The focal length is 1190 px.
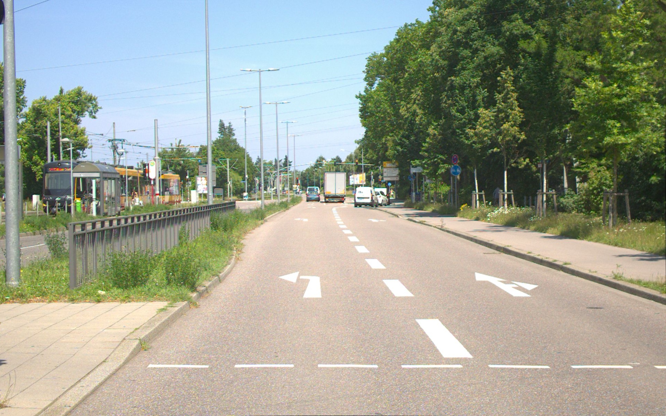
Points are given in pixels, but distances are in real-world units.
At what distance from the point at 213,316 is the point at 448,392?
5575 millimetres

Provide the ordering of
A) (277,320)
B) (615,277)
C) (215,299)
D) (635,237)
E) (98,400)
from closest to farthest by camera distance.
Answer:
(98,400)
(277,320)
(215,299)
(615,277)
(635,237)

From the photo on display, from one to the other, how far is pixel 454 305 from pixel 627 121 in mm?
16844

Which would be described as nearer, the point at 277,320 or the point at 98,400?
the point at 98,400

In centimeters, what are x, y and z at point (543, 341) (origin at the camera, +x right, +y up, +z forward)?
(210, -136, 1173)

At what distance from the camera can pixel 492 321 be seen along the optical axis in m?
13.4

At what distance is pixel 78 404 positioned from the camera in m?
8.14

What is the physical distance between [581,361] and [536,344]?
1128mm

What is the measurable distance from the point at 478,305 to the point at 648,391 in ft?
21.2

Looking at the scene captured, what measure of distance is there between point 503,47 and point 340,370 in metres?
50.7

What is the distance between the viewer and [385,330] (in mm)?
12622

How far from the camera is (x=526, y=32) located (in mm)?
57743

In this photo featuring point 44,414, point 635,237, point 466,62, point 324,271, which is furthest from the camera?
point 466,62

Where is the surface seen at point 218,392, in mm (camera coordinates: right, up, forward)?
(-829, -1378, 8745)

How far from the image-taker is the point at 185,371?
9727mm

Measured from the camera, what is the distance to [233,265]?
69.0 ft

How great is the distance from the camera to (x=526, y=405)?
832 centimetres

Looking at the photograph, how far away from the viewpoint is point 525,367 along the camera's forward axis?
10013 millimetres

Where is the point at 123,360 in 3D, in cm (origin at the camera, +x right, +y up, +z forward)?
(-176, -132, 1008)

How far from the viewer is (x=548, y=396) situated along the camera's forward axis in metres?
8.69

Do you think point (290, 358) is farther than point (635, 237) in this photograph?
No

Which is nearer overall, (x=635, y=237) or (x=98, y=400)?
(x=98, y=400)

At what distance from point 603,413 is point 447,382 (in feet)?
4.90
